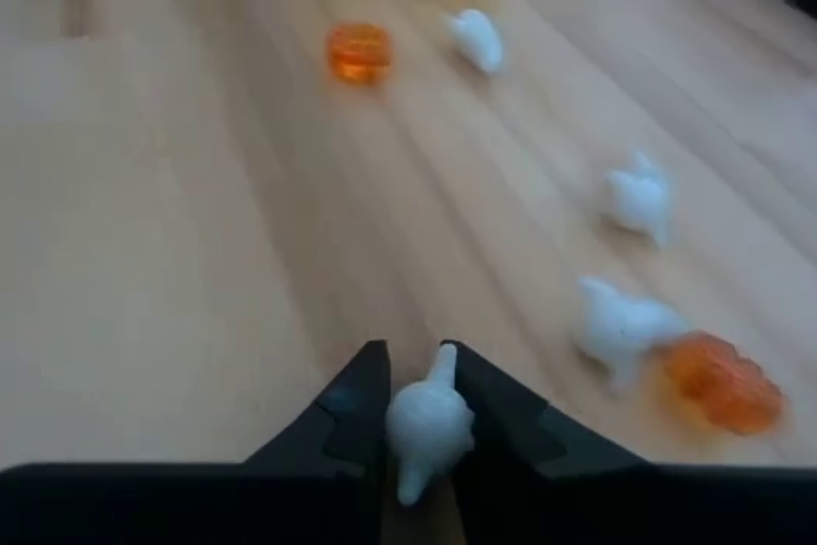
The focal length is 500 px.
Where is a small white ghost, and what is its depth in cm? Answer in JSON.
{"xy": [639, 210], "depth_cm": 13.8}
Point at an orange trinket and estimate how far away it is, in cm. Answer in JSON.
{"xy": [720, 379], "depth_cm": 10.7}
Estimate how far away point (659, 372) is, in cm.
12.0
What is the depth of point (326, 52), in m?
0.18
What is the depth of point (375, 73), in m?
0.17
